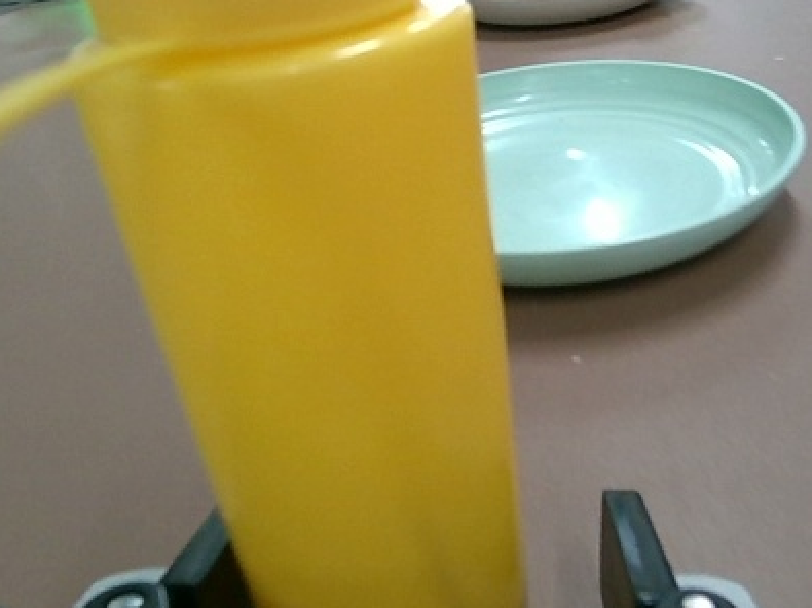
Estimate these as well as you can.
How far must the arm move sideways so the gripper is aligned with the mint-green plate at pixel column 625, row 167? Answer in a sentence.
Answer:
The lateral move that lines the hand up with the mint-green plate is 0.072 m to the right.
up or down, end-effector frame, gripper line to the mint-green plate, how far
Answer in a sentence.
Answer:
Viewed through the wrist-mounted camera, the mint-green plate is displaced vertically from the gripper's boresight by 0.067 m up.
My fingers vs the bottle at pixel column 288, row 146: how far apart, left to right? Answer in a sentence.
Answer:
The side-to-side move that centers the gripper on the bottle is 0.010 m to the left.
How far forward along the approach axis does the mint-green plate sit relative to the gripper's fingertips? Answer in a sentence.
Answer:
In the pointing direction, the distance still to close between the jaws and the mint-green plate is 0.196 m.
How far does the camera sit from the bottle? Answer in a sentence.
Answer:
From the lens, the bottle is about 0.080 m away.
